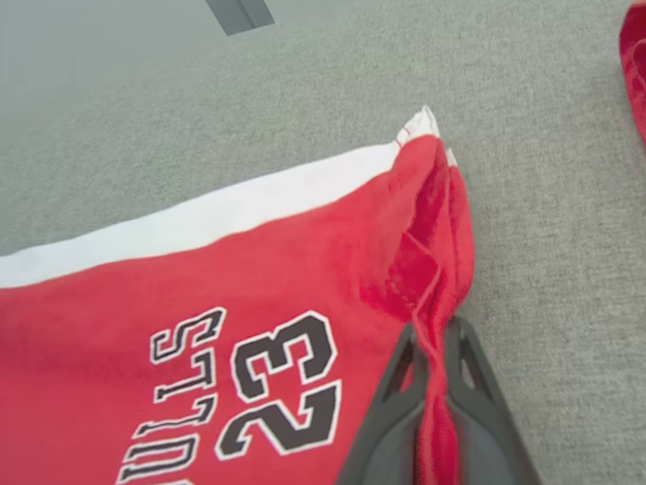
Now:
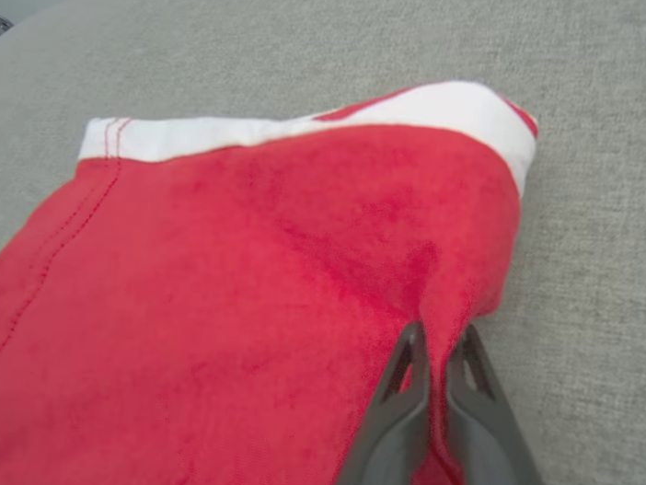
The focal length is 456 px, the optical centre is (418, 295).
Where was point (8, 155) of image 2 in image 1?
out of view
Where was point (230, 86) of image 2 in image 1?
out of view
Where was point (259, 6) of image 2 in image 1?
out of view
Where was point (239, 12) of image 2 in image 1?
out of view
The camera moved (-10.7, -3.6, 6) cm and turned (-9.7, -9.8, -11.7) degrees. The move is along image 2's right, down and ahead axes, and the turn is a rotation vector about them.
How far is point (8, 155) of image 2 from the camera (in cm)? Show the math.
In image 1: out of view, so can't triangulate
Estimated depth ≈ 25.4 cm
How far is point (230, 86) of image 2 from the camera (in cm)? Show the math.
In image 1: out of view, so can't triangulate
Estimated depth ≈ 20.9 cm
